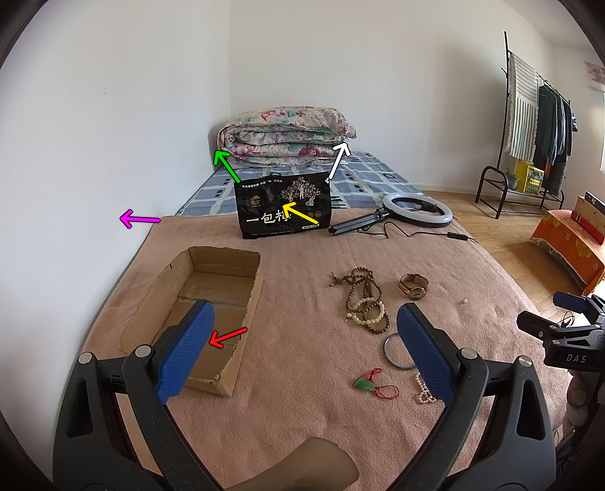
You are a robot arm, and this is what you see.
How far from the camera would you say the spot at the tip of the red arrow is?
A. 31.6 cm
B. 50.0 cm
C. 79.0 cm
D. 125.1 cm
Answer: A
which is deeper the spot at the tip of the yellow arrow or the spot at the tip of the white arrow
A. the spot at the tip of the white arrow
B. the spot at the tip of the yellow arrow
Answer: A
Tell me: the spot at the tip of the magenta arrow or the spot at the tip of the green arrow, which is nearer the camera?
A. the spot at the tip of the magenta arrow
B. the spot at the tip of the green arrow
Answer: A
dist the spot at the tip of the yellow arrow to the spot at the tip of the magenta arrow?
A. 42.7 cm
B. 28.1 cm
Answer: A
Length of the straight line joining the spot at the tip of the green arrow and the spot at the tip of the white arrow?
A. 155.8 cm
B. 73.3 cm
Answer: B
